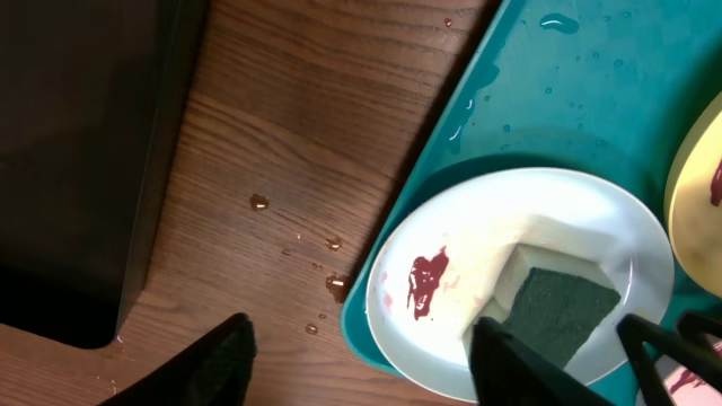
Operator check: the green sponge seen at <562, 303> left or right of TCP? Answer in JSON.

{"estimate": "right"}

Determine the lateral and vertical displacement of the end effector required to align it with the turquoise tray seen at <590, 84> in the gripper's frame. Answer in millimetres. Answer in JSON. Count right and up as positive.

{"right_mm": 122, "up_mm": 45}

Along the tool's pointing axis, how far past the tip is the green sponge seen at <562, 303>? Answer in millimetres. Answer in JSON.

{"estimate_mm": 96}

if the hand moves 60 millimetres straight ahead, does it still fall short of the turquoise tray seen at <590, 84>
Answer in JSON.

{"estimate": true}

